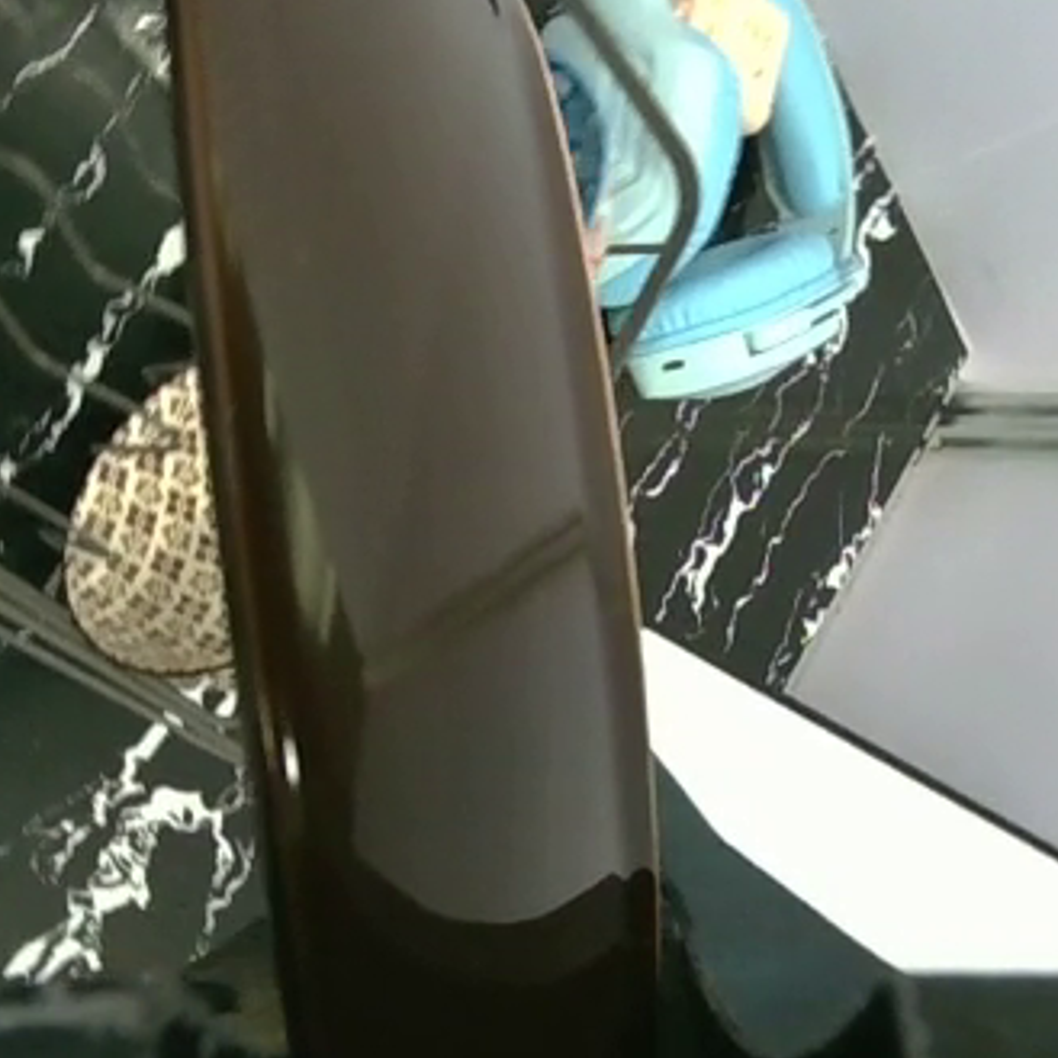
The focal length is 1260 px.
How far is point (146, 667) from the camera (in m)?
0.427
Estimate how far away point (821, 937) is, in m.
0.081
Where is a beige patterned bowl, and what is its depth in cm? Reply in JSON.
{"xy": [146, 596], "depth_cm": 41.6}
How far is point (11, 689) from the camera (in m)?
0.404
